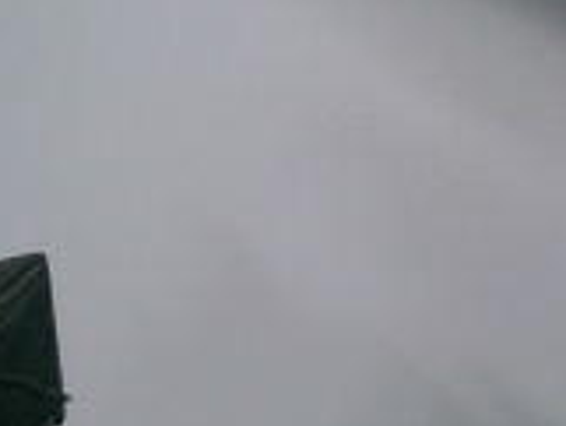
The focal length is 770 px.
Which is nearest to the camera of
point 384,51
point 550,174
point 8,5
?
point 550,174

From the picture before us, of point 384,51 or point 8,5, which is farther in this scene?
point 8,5

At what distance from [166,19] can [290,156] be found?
6.3cm

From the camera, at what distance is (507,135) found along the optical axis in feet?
0.57

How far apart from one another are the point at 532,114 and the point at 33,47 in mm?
136

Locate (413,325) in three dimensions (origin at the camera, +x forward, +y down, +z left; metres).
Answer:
(0.152, 0.023, -0.026)

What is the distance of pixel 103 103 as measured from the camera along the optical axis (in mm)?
202

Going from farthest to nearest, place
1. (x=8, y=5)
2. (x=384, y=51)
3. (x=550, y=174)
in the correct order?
(x=8, y=5)
(x=384, y=51)
(x=550, y=174)

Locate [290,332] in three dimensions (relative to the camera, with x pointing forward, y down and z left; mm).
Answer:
(157, 25, -2)

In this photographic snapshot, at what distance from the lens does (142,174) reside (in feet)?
0.61

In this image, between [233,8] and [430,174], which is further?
[233,8]

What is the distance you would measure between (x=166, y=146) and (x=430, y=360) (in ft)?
0.28

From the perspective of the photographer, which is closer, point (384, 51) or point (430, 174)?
point (430, 174)

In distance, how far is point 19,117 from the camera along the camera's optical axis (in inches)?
8.06

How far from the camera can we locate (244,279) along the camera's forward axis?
16.5 cm

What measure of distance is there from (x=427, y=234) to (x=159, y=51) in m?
0.09

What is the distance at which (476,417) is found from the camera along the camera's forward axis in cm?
14.0

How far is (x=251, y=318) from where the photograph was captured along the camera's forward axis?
160 millimetres

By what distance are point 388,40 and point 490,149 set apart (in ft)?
0.14

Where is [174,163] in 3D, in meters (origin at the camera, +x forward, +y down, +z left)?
(0.187, -0.012, 0.026)

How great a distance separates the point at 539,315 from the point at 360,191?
0.05m

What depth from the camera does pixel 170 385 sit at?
155 mm

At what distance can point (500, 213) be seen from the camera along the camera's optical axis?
16.2cm
